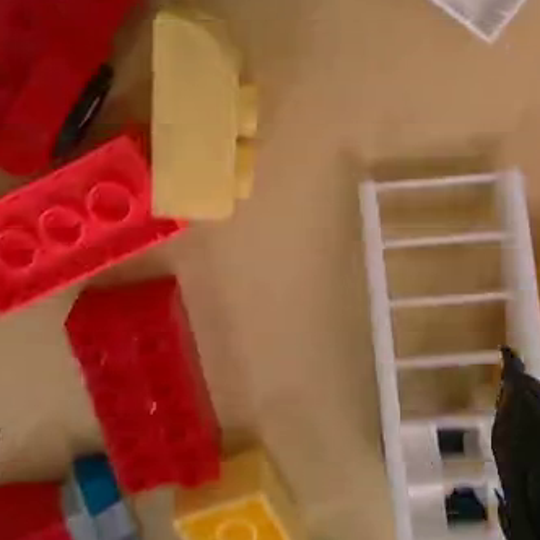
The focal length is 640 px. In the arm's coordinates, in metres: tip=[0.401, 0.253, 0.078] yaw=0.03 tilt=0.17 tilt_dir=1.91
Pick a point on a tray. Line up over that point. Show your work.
Tray: at (306, 111)
Spot straight below the gripper: (257, 199)
Error right in the picture ~ 0.014 m
Error up in the picture ~ 0.027 m
Picture right, in the arm's axes = (cos(yaw), sin(yaw)) = (cos(0.03), sin(0.03)) = (1.000, 0.030)
Picture up, in the arm's axes = (-sin(yaw), cos(yaw)) = (-0.030, 1.000)
Move = error right * picture right + error up * picture up = 0.014 * (1.000, 0.030) + 0.027 * (-0.030, 1.000) = (0.013, 0.027) m
Goal = tip + move = (0.401, 0.253) + (0.013, 0.027) = (0.414, 0.280) m
Distance to move = sqrt(0.013**2 + 0.027**2) = 0.030 m
Lined up before the move (within 0.02 m)? 0.030 >= 0.02, so no
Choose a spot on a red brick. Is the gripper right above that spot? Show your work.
Red brick: at (65, 222)
Spot straight below the gripper: (257, 199)
Error right in the picture ~ -0.053 m
Error up in the picture ~ -0.002 m
Picture right, in the arm's axes = (cos(yaw), sin(yaw)) = (cos(0.03), sin(0.03)) = (1.000, 0.030)
Picture up, in the arm's axes = (-sin(yaw), cos(yaw)) = (-0.030, 1.000)
Move = error right * picture right + error up * picture up = -0.053 * (1.000, 0.030) + (-0.002) * (-0.030, 1.000) = (-0.053, -0.004) m
Goal = tip + move = (0.401, 0.253) + (-0.053, -0.004) = (0.348, 0.249) m
Distance to move = sqrt((-0.053)**2 + (-0.004)**2) = 0.053 m
Lined up (within 0.02 m)? 0.053 >= 0.02, so no
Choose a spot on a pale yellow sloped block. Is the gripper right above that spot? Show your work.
Pale yellow sloped block: at (195, 111)
Spot straight below the gripper: (257, 199)
Error right in the picture ~ -0.013 m
Error up in the picture ~ 0.033 m
Picture right, in the arm's axes = (cos(yaw), sin(yaw)) = (cos(0.03), sin(0.03)) = (1.000, 0.030)
Picture up, in the arm's axes = (-sin(yaw), cos(yaw)) = (-0.030, 1.000)
Move = error right * picture right + error up * picture up = -0.013 * (1.000, 0.030) + 0.033 * (-0.030, 1.000) = (-0.014, 0.033) m
Goal = tip + move = (0.401, 0.253) + (-0.014, 0.033) = (0.387, 0.286) m
Distance to move = sqrt((-0.014)**2 + 0.033**2) = 0.036 m
Lined up (within 0.02 m)? 0.036 >= 0.02, so no
